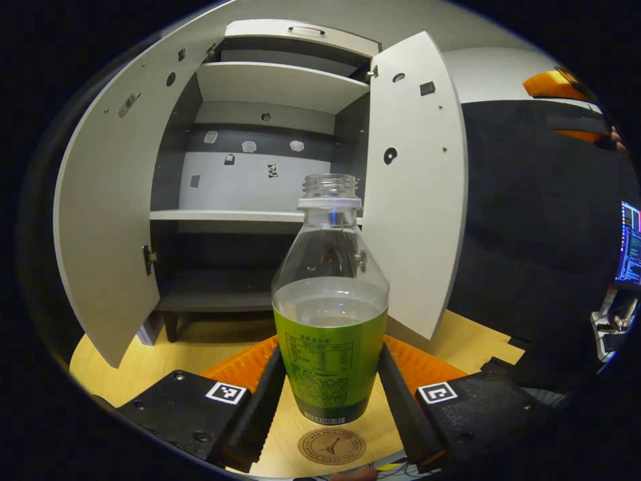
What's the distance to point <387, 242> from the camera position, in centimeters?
Roughly 38.8 cm.
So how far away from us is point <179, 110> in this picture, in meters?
Maybe 0.333 m.
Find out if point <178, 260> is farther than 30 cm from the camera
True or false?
true
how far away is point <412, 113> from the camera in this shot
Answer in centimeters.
The camera is 30.5 cm from point <412, 113>.
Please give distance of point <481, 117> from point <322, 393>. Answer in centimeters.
143.1 cm or so.
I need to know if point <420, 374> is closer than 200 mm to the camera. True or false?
true
